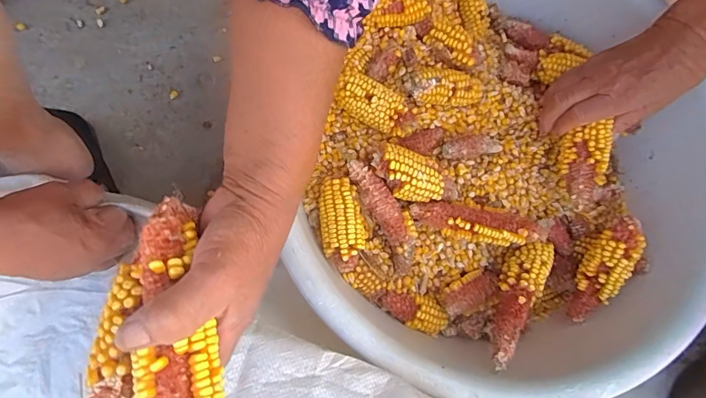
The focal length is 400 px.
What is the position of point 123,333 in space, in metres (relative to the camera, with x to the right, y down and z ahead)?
(-0.113, 0.066, 0.195)

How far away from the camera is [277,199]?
236 millimetres

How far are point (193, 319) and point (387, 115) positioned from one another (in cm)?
28.3

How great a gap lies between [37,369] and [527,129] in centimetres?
57.2

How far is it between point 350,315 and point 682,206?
0.39 meters

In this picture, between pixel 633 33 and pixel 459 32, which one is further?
pixel 633 33

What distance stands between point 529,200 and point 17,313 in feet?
1.75

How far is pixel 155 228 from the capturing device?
22.7 centimetres

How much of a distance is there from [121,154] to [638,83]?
0.57 meters

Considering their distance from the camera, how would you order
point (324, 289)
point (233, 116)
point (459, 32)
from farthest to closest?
point (459, 32), point (324, 289), point (233, 116)

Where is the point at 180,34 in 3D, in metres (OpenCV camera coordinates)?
(-0.231, -0.219, 0.532)

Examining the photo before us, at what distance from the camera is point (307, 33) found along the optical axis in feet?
0.76

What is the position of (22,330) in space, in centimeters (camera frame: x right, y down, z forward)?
(-31.7, 12.6, 37.7)

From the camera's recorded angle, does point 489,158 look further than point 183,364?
Yes

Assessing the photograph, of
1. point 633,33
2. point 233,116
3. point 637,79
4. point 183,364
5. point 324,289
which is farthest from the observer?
point 633,33

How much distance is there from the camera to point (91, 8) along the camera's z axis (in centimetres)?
52.0

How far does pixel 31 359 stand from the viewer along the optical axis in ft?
1.25

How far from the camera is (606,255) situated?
420 millimetres

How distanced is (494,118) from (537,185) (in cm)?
9.1

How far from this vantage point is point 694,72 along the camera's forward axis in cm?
37.8

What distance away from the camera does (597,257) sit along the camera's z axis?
426 millimetres

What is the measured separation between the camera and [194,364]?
0.21m

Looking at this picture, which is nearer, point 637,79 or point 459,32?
point 637,79
